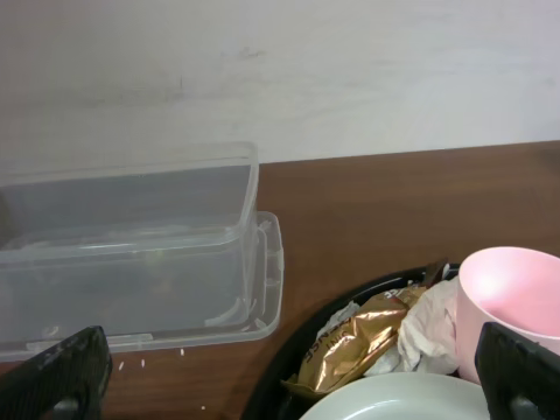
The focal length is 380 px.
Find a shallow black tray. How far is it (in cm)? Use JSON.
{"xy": [280, 400], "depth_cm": 25.4}
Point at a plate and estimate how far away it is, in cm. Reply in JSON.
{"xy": [394, 396], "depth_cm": 23.8}
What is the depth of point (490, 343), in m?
0.09
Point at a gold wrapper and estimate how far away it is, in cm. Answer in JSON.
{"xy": [343, 354], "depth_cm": 24.6}
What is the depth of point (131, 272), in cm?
27.8
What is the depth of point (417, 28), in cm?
54.6
